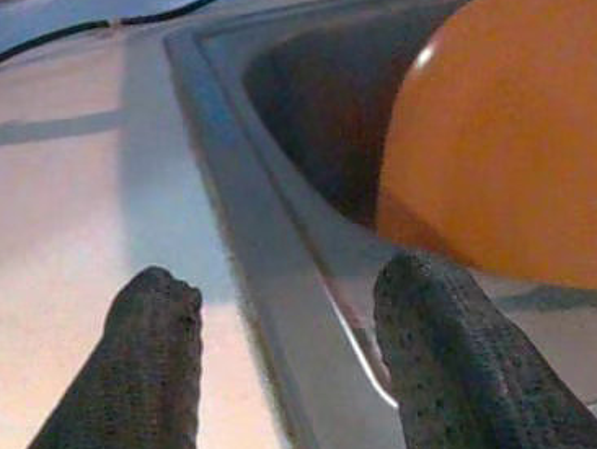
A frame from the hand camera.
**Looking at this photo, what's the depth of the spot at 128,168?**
27.7 centimeters.

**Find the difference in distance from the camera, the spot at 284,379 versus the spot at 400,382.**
5.9 centimeters.

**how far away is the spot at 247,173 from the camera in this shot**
24.8 centimeters.

